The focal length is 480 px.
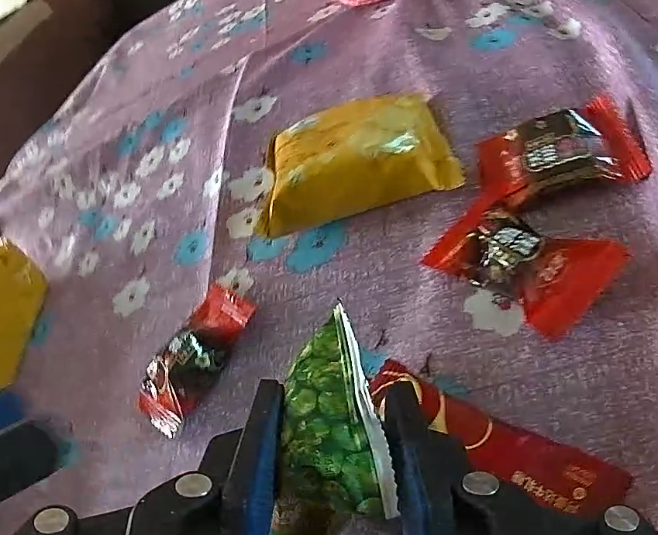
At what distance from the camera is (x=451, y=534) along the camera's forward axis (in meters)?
0.069

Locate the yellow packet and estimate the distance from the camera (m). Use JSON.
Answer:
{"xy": [359, 160], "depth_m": 0.172}

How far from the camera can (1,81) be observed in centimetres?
111.0

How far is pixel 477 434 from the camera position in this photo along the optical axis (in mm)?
118

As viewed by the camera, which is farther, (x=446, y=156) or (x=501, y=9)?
(x=501, y=9)

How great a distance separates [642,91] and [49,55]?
1640 millimetres

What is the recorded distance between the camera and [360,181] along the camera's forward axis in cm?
17.7

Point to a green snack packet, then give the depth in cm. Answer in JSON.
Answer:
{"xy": [328, 436], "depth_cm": 9.6}

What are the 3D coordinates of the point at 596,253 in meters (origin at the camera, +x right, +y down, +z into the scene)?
(0.079, -0.004, 0.125)

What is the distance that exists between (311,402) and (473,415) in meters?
0.049

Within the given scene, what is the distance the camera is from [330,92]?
0.824ft

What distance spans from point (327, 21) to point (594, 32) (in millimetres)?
197

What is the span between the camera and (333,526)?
10.3 cm

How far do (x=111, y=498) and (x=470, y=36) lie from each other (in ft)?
0.930

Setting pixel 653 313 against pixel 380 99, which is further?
pixel 380 99

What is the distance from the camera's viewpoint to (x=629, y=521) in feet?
0.203

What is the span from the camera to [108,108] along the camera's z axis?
17.11 inches

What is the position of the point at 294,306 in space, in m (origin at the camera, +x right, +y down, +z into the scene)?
(-0.013, 0.015, 0.182)

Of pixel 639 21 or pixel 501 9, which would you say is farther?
pixel 501 9
